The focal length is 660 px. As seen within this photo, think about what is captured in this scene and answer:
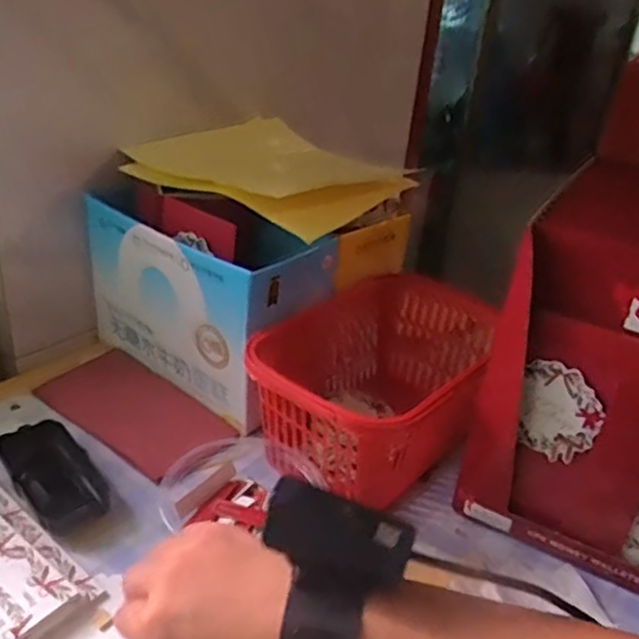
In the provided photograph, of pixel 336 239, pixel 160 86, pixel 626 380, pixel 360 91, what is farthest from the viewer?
pixel 360 91

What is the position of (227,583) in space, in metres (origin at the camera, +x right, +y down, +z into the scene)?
(-0.045, 0.130, 0.327)

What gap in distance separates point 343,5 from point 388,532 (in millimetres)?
1063

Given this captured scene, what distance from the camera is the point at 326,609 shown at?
31.1 centimetres

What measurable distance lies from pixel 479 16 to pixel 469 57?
89 millimetres

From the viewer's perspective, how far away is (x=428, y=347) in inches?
25.37

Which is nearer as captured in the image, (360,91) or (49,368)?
(49,368)

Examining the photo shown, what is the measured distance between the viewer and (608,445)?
0.488 meters

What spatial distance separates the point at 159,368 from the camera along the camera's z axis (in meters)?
0.636

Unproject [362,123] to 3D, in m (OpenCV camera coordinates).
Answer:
(0.083, -0.375, 1.268)

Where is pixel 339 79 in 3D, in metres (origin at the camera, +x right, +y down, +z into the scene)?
(0.038, -0.448, 1.240)

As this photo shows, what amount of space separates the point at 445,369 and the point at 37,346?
39.9 cm

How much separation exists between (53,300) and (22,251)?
0.058 metres

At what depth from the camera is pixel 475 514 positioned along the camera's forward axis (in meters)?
0.512

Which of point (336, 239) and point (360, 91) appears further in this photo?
point (360, 91)

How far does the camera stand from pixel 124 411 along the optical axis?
60.0 centimetres

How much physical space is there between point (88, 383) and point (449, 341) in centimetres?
34.5

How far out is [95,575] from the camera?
0.439 m

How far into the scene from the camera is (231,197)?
0.542 m

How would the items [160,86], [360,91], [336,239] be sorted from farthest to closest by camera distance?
[360,91], [160,86], [336,239]

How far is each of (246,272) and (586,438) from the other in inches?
10.57

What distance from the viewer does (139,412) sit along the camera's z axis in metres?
0.602
